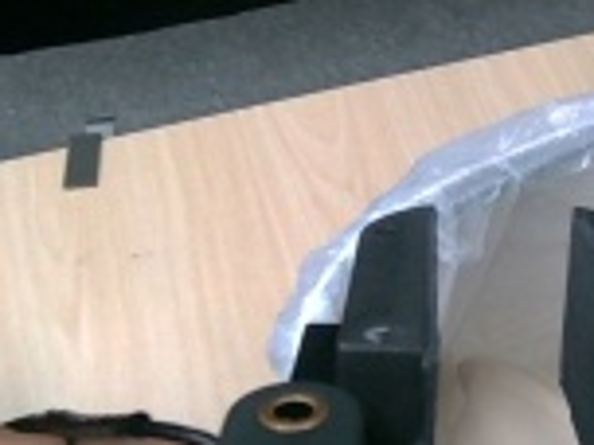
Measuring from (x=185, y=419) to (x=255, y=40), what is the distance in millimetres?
1058

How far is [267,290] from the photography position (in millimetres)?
518

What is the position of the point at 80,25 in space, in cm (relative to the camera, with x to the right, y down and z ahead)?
(-32.8, -30.5, 136.8)

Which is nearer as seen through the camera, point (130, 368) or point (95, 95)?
point (130, 368)

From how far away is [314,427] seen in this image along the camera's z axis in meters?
0.068

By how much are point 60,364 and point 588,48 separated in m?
0.423

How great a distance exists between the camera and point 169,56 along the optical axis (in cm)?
144.9

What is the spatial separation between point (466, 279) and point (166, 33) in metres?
1.293

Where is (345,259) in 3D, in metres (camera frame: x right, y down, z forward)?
(0.014, 0.010, 0.235)

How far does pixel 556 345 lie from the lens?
377 mm

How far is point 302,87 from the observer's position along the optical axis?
138.0 cm

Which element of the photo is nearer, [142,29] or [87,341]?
[87,341]

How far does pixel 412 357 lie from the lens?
74 mm

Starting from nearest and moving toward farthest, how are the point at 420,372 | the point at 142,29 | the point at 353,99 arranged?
the point at 420,372
the point at 353,99
the point at 142,29

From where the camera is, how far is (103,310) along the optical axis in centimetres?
51.8

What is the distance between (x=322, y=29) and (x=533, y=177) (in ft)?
4.057

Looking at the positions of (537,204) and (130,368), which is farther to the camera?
(130,368)

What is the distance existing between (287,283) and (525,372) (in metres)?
0.179

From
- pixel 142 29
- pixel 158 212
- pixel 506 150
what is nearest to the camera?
pixel 506 150

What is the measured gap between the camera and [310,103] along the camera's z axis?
60.1 cm

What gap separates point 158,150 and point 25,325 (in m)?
0.143

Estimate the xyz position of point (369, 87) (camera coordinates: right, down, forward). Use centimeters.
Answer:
(5.3, -9.6, 60.6)

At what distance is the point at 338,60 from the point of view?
55.33 inches
